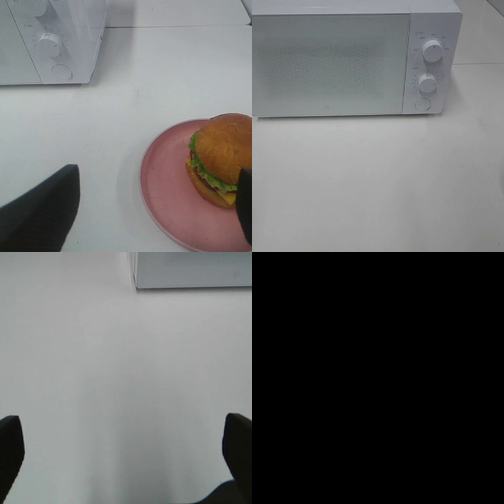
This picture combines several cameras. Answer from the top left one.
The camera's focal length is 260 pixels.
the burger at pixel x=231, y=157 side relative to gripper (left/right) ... right
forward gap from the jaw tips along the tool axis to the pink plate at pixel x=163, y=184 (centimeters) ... 22
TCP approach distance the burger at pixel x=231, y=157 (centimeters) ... 17
